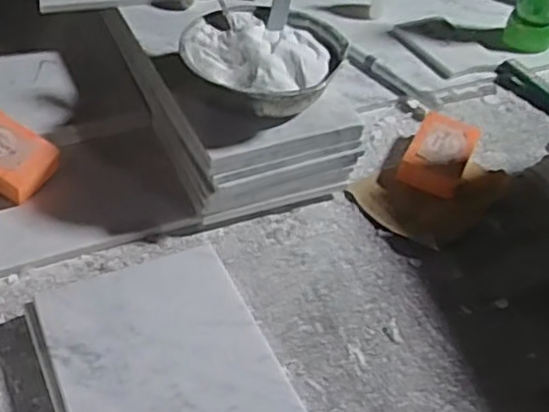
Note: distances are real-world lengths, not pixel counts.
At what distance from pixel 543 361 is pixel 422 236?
14.5 centimetres

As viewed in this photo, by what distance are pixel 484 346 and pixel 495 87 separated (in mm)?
395

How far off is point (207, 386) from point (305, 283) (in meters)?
0.16

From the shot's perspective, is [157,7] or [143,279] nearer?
[143,279]

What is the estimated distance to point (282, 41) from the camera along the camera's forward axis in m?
0.64

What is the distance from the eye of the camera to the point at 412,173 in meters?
0.69

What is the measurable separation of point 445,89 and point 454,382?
420 millimetres

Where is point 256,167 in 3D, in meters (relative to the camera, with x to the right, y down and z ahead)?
(-0.016, -0.033, 0.596)

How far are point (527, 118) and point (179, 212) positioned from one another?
1.446 ft

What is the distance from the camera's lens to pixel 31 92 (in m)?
0.71

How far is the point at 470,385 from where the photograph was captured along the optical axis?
538 mm

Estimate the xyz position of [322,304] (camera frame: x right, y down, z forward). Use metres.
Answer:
(0.040, 0.083, 0.582)

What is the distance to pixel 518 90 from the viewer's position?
0.85 m

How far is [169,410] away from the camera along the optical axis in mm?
457

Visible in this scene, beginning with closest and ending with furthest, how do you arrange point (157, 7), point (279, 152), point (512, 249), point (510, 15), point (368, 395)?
point (368, 395) < point (279, 152) < point (512, 249) < point (157, 7) < point (510, 15)

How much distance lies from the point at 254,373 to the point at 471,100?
0.50m

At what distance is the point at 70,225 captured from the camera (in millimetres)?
608

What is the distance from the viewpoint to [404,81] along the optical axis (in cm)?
80.8

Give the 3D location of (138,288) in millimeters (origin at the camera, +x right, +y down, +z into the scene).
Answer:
(-108, 65, 532)

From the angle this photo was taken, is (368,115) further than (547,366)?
Yes

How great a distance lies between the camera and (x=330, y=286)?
598 millimetres

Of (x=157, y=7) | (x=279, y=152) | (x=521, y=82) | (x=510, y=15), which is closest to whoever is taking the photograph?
(x=279, y=152)

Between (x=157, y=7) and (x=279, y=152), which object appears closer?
(x=279, y=152)
